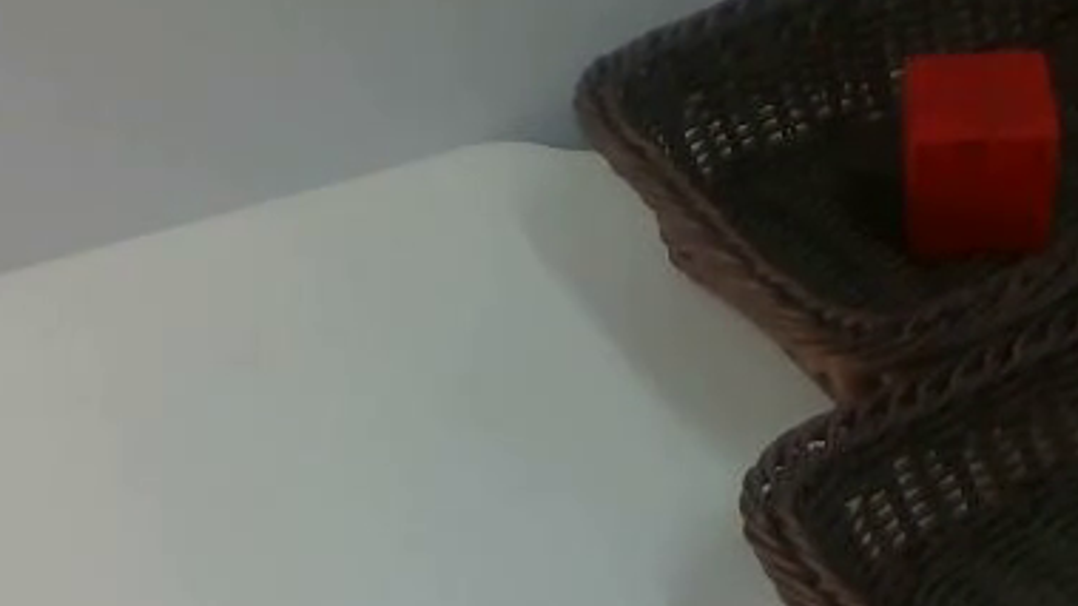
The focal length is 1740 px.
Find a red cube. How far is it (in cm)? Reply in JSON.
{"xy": [982, 149], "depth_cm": 58.6}
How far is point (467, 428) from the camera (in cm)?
61.4
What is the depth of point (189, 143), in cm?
67.3
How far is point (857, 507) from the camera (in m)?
0.52
